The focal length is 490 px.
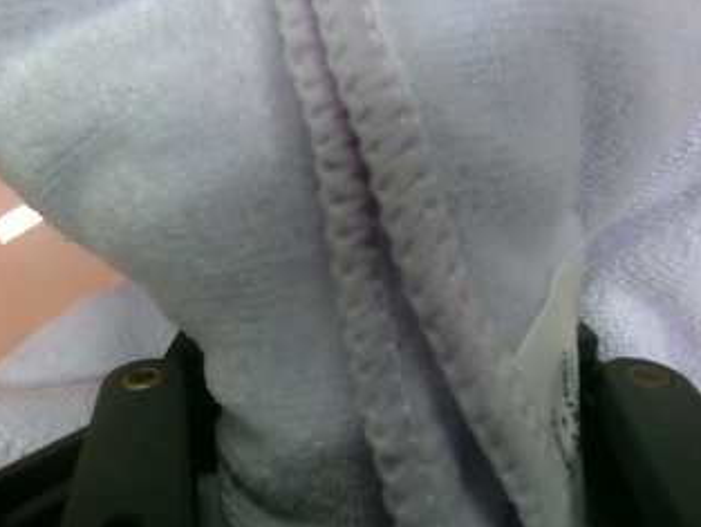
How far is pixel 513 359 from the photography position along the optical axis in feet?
0.22

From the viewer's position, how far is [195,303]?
2.59 inches

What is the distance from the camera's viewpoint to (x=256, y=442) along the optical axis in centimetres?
7.1

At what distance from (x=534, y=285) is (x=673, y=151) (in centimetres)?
4.1

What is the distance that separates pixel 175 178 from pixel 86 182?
13 mm

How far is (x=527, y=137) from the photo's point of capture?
0.220 feet

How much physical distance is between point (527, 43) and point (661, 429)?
0.05 m

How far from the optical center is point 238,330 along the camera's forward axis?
0.219 feet

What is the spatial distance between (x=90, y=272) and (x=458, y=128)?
0.14m

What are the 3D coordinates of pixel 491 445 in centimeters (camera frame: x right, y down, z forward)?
(1.8, 2.4, 6.4)

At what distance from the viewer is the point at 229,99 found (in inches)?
2.38

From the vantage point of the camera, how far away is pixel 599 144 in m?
0.08

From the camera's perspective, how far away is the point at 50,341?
0.347 ft

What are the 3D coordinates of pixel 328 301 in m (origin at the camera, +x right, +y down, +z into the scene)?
(-0.003, 0.005, 0.066)

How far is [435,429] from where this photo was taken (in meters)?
0.07

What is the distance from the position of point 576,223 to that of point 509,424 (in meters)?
0.04

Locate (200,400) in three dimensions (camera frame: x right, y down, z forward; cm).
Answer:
(-2.4, 2.2, 7.6)

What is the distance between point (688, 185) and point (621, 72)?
1.27 inches
